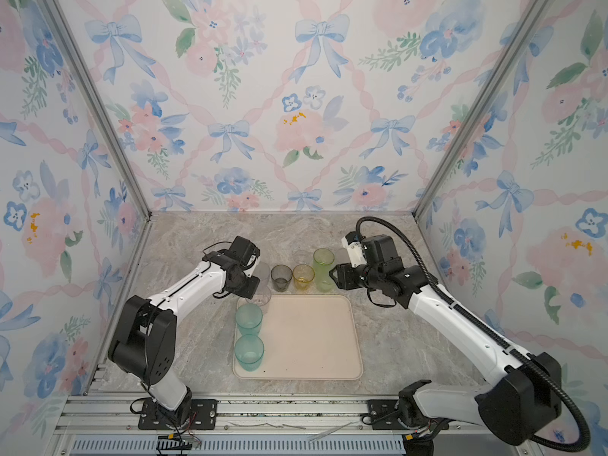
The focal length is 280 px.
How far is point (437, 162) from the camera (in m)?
1.096
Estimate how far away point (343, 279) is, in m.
0.728
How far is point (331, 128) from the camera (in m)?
0.997
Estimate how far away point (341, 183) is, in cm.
118.2
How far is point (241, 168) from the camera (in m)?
1.118
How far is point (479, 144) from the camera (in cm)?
93.6
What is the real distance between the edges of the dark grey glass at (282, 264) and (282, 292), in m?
0.097
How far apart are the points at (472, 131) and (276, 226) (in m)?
0.765
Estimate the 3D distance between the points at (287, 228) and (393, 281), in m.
0.656
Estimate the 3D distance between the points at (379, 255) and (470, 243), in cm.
56.6
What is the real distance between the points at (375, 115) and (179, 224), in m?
0.853
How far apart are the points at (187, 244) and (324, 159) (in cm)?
63.2
